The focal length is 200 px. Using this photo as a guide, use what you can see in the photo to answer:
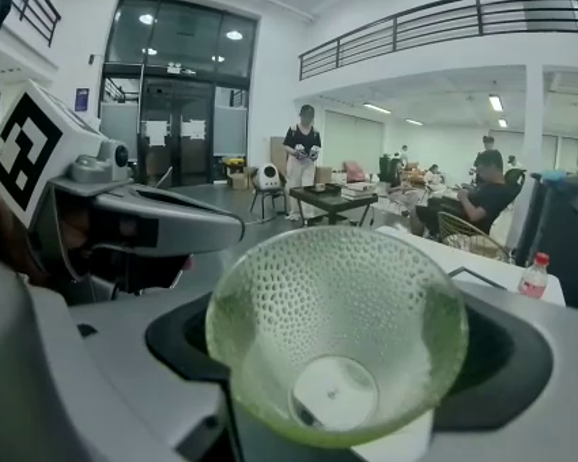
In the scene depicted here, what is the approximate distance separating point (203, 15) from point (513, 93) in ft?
23.657

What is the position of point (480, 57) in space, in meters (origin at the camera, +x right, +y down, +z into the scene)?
(2.322, -2.078, 1.245)

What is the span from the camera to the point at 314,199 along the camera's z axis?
1667 millimetres

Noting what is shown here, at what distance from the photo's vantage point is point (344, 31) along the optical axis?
3172mm

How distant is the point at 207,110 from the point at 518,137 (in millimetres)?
8533

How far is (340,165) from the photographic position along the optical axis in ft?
21.688

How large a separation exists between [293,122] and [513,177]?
18.067ft

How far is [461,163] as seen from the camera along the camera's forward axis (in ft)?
14.516

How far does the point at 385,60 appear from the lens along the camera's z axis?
2.497 m

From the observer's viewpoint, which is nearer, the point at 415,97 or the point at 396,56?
the point at 396,56

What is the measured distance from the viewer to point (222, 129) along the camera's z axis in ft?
16.506

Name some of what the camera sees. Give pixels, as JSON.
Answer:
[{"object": "cup", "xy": [332, 326]}]

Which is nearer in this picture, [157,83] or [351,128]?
[157,83]

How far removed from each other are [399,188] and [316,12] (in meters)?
5.556

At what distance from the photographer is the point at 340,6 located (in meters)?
3.043

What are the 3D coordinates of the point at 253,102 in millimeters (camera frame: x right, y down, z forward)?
(-1066, -3280, 4795)

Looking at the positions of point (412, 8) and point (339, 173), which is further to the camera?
point (339, 173)

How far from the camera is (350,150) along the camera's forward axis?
651.0 cm
